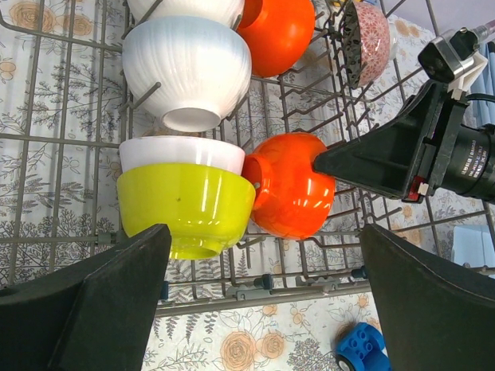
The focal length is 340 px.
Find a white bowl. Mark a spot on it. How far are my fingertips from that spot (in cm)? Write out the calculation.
Where the fingertips would meet: at (267, 226), depth ≈ 14.9 cm
White bowl: at (185, 52), depth ≈ 27.0 cm
Ahead = object depth − fingertip depth = 27.0 − 14.9 = 12.1 cm
Right of the fingertips ≈ -6.7 cm
Down from the fingertips ≈ -12.3 cm
Straight-line distance = √(ahead² + right² + down²) = √(12.1² + (-6.7)² + (-12.3)²) = 18.5 cm
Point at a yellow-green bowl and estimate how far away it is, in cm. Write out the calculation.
Pixel: (194, 197)
Opposite edges: (120, 211), (250, 211)
Size in pixels = 250 − 120 = 130 px
Physical size ≈ 9.8 cm
Distance from the camera = focal length × physical size ÷ size in pixels = 340 × 9.8 ÷ 130 = 25.6 cm
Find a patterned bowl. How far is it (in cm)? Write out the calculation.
Pixel: (366, 32)
Opposite edges: (344, 45), (390, 39)
Size in pixels = √((390 − 344)² + (45 − 39)²) = 46 px
Physical size ≈ 6.1 cm
Distance from the camera = focal length × physical size ÷ size in pixels = 340 × 6.1 ÷ 46 = 45.1 cm
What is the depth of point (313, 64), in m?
0.54
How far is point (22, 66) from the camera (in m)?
0.34
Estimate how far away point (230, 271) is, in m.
0.37
